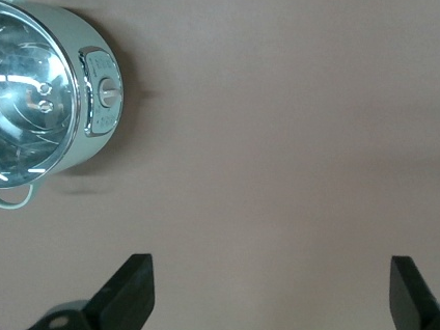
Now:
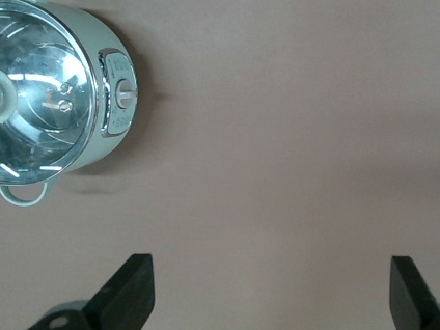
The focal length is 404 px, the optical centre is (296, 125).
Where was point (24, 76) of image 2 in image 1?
[6, 77]
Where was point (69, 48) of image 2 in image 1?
[50, 47]
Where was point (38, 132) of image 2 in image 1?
[22, 133]
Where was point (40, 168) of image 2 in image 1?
[27, 170]
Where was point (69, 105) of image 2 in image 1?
[49, 106]
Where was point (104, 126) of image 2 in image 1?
[87, 125]
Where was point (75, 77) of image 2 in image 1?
[59, 77]
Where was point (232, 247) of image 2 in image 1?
[225, 244]
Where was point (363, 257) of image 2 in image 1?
[357, 251]
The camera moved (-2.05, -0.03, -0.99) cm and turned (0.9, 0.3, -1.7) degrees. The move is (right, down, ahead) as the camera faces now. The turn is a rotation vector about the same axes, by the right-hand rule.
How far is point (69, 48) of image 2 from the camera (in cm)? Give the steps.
Match in image 1: (50, 47)
Lens distortion: small
Corrected for the turn = (50, 47) rotated by (-0.9, -0.3, 1.7) degrees = (50, 46)
Disparity in x = 50 - 69 = -19 px
Pixels from centre = 50 - 296 = -246 px
Depth = (focal length × move right - pixels from centre × move ahead) / disparity = (404 × (-2.05) - (-246) × (-0.99)) / (-19) = (-828.2 - 243.54) / (-19) = -1071.74 / (-19) = 56.4 cm
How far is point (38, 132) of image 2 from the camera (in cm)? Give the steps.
Match in image 1: (22, 133)
Lens distortion: small
Corrected for the turn = (22, 133) rotated by (-0.9, -0.3, 1.7) degrees = (19, 131)
Disparity in x = 19 - 38 = -19 px
Pixels from centre = 19 - 296 = -277 px
Depth = (focal length × move right - pixels from centre × move ahead) / disparity = (404 × (-2.05) - (-277) × (-0.99)) / (-19) = (-828.2 - 274.23) / (-19) = -1102.43 / (-19) = 58.0 cm
